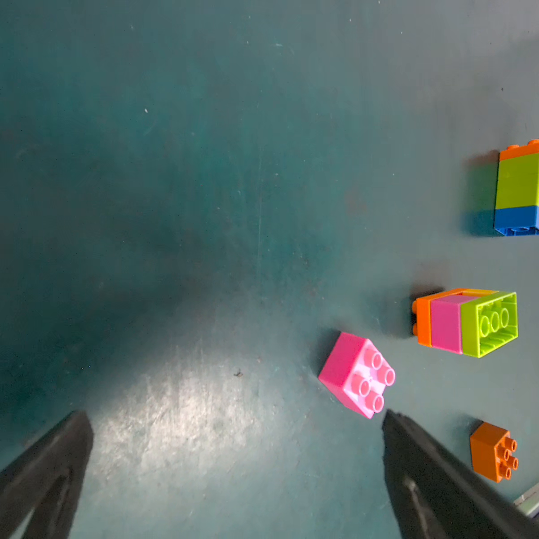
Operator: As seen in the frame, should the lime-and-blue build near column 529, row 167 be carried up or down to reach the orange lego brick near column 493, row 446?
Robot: down
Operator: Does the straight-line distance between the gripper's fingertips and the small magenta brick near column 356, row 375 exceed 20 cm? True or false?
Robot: false
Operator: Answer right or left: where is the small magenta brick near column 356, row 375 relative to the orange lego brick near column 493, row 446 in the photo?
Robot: left
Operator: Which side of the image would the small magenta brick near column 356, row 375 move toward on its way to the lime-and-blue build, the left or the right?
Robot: right
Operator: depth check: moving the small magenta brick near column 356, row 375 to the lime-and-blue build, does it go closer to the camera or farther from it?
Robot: farther
